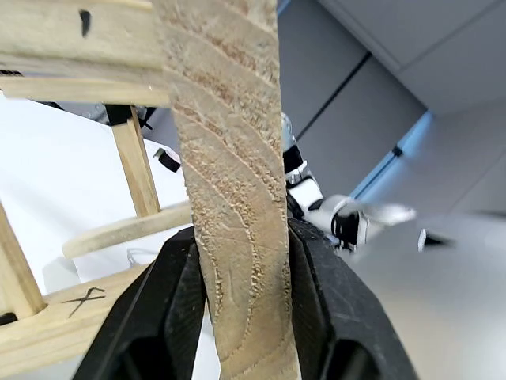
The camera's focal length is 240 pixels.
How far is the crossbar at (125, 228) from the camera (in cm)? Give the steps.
True span ≈ 2.3 cm
Edge pixels: (123, 219), (129, 239)
Apparent span = √((129 - 123)² + (239 - 219)²) = 21 px
Depth = focal length × true span / apparent span = 240 × 2.3 / 21 = 26.3 cm
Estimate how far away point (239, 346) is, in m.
0.08
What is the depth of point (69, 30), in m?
0.11
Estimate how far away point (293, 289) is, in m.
0.08
